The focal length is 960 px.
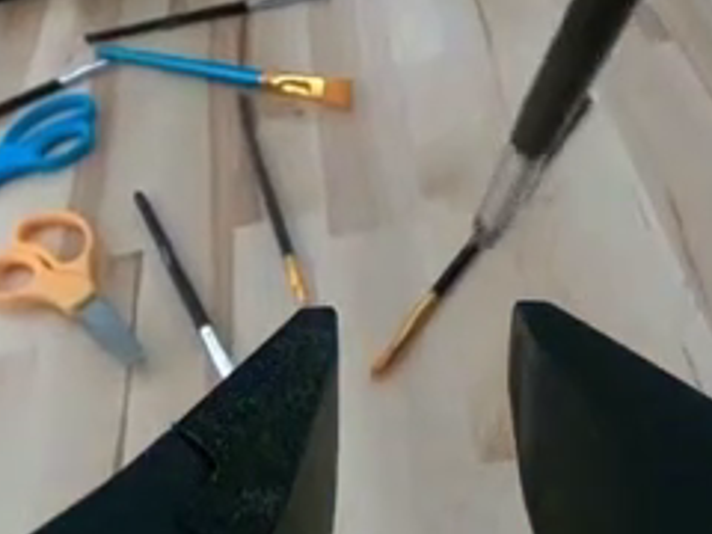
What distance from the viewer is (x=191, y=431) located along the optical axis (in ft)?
0.25

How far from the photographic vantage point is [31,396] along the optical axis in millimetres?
400

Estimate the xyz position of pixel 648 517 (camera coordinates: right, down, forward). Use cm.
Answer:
(2.1, 1.8, 7.1)

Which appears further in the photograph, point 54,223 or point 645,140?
point 54,223

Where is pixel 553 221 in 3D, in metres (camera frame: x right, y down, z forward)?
(0.081, -0.020, 0.399)

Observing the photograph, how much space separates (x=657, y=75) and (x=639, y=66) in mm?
11

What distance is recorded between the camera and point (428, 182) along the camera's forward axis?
16.94 inches

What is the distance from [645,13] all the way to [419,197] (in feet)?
0.52

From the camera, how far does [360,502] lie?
1.097 feet

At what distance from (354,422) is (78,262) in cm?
16.0

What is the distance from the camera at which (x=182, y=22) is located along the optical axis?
1.870ft

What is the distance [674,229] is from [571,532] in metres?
0.32

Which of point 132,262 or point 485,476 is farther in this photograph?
point 132,262

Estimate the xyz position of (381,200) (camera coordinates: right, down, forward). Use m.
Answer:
(0.011, -0.031, 0.430)

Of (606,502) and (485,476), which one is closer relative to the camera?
(606,502)

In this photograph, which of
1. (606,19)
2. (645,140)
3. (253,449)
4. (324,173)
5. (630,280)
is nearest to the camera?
(253,449)

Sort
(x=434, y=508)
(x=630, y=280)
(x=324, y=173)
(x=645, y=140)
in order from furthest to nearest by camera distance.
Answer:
1. (x=324, y=173)
2. (x=645, y=140)
3. (x=630, y=280)
4. (x=434, y=508)

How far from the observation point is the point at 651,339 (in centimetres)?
35.2

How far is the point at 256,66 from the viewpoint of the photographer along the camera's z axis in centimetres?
52.3

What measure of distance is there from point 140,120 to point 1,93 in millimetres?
112

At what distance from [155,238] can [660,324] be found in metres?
0.22

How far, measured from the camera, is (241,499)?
0.212 feet

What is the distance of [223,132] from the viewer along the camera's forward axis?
0.49 m
